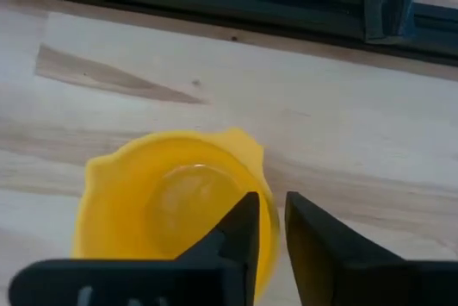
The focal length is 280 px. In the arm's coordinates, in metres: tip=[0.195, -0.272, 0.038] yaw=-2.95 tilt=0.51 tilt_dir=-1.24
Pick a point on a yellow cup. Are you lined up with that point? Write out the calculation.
Yellow cup: at (167, 185)
Spot straight below the gripper: (269, 203)
Error right in the image ≈ -0.048 m
Error up in the image ≈ 0.008 m
Image right, in the arm's axes = (cos(yaw), sin(yaw)) = (cos(-2.95), sin(-2.95)) = (-0.982, -0.190)
Image up, in the arm's axes = (-sin(yaw), cos(yaw)) = (0.190, -0.982)
Move = error right · image right + error up · image up = -0.048 · (-0.982, -0.190) + 0.008 · (0.190, -0.982) = (0.049, 0.001) m
New position = tip + move = (0.195, -0.272) + (0.049, 0.001) = (0.244, -0.271) m
Distance to move = √(0.049² + 0.001²) = 0.049 m
Lined up (within 0.02 m)? 0.049 ≥ 0.02, so no
